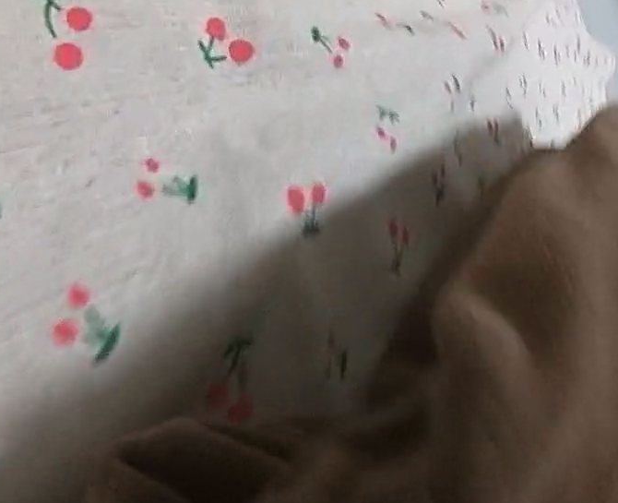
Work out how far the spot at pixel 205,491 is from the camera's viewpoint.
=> 8.7cm, roughly.
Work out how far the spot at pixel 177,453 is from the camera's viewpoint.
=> 8.9cm, roughly.
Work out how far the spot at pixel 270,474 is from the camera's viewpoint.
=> 8.8cm, roughly.
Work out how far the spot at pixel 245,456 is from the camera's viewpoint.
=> 8.9cm, roughly.
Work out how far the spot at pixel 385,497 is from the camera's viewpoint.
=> 7.8cm, roughly.
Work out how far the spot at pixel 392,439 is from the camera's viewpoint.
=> 9.2cm, roughly.
